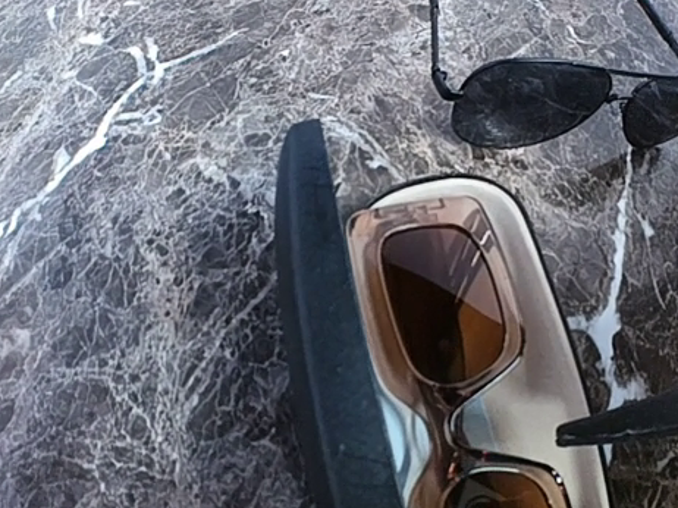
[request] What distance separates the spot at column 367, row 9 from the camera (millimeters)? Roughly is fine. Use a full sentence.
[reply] The spot at column 367, row 9 appears at a camera distance of 237 mm.
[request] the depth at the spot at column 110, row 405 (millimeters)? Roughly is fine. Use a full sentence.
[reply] From the viewpoint of this photo, the spot at column 110, row 405 is 149 mm away.
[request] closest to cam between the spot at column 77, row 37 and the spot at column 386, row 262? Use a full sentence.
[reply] Comparing how far the spot at column 77, row 37 and the spot at column 386, row 262 are from the camera, the nearer is the spot at column 386, row 262.
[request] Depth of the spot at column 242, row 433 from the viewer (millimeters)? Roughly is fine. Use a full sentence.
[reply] The distance from the camera to the spot at column 242, row 433 is 149 mm.
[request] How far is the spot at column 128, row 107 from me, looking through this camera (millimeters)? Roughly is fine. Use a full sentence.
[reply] The spot at column 128, row 107 sits 200 mm from the camera.
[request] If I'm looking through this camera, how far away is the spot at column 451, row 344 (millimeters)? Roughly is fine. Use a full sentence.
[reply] The spot at column 451, row 344 appears at a camera distance of 137 mm.
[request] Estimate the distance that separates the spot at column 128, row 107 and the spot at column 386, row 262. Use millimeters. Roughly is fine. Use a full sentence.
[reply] The vector from the spot at column 128, row 107 to the spot at column 386, row 262 has a length of 134 mm.
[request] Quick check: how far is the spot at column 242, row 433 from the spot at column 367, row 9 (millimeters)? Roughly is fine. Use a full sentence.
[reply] The spot at column 242, row 433 and the spot at column 367, row 9 sit about 205 mm from each other.
